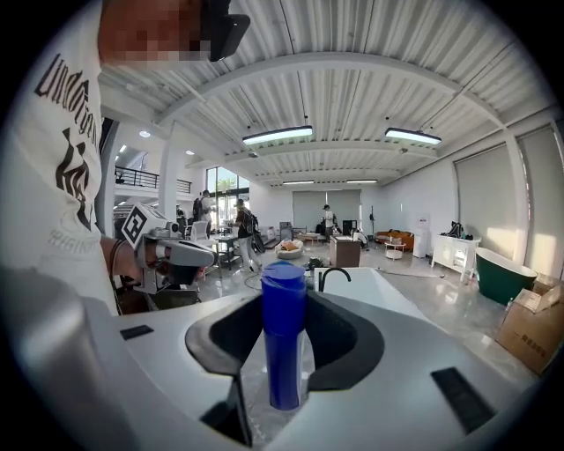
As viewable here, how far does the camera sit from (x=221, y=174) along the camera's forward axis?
596.7 cm

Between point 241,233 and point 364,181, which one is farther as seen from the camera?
point 364,181

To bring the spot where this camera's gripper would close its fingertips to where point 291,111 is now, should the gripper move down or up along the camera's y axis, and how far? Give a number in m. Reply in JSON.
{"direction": "up", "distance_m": 1.901}

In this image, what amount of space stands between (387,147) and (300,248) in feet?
11.63

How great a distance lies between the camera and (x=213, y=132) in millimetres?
2107

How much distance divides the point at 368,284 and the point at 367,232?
474.0 centimetres

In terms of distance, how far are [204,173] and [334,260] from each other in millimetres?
7615

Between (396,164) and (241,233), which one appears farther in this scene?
(396,164)

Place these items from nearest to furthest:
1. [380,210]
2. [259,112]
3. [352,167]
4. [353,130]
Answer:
[259,112] → [353,130] → [352,167] → [380,210]

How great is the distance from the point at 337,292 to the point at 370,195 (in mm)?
5160

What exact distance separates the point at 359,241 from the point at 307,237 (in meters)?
3.40

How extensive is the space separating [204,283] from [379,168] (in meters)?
6.14

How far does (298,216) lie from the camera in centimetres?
573.9

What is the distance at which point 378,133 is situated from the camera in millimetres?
2053

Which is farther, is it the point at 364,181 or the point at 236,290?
the point at 364,181

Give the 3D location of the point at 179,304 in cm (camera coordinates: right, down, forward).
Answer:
(-98.7, 73.5, 94.3)

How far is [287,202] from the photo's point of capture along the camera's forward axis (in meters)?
5.67

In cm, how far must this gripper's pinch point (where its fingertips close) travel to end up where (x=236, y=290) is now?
243.3

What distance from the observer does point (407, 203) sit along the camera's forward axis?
3.77 m

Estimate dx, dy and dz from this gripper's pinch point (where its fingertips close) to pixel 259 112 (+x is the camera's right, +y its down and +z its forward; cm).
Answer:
(-40.0, -189.2, 163.5)

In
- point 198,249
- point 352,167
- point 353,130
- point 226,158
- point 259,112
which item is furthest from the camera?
point 352,167

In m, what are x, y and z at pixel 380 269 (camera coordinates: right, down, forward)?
(2.272, 1.028, 2.687)

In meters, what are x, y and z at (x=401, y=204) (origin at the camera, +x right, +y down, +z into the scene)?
(4.513, -0.822, 4.141)

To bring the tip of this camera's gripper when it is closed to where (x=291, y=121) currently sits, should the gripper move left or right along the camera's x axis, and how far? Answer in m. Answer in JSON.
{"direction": "right", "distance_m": 0.123}

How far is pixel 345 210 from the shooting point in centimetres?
531.0

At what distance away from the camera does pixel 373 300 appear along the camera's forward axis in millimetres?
1162

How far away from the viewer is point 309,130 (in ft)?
5.89
